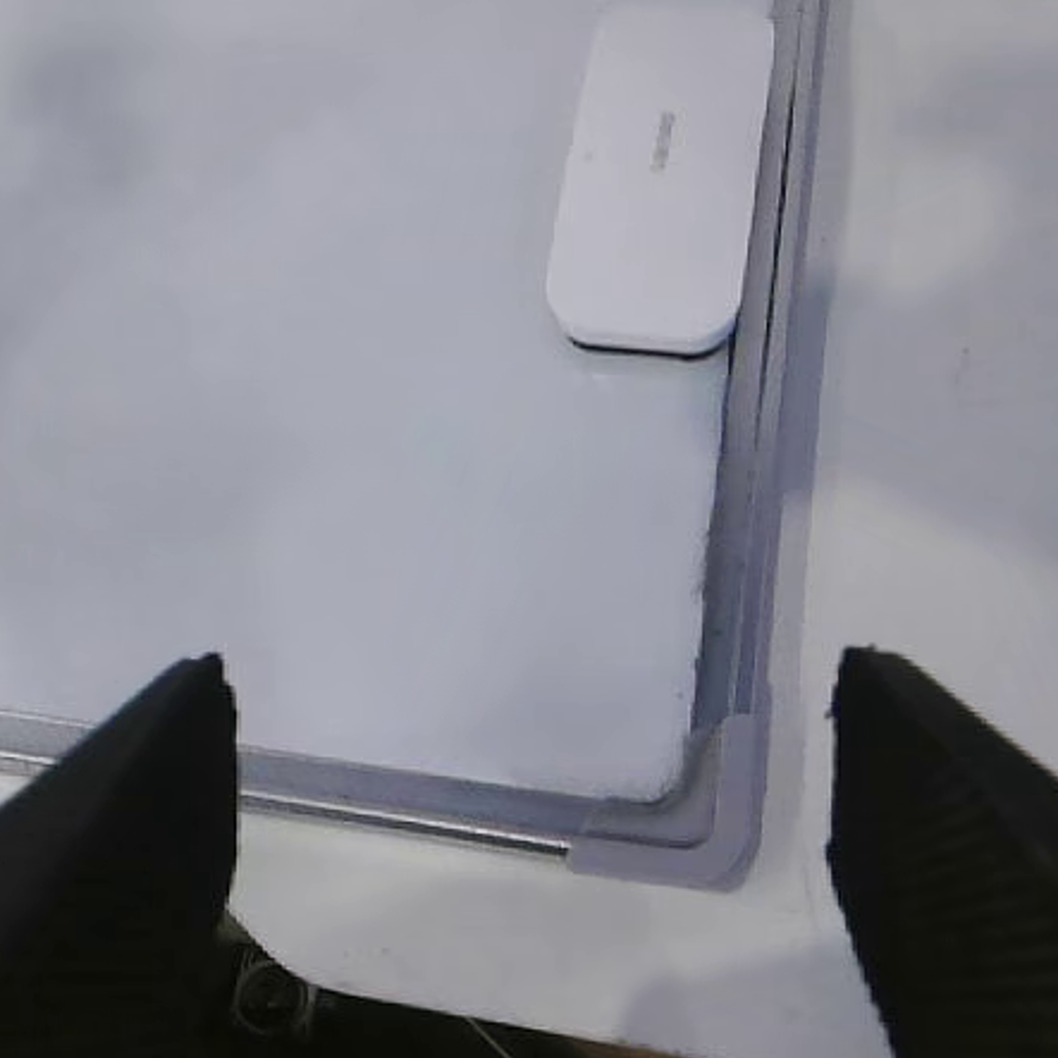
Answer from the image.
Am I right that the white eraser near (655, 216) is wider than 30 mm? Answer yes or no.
Yes
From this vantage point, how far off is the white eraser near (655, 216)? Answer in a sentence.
From the viewpoint of this photo, the white eraser near (655, 216) is 36.5 cm away.
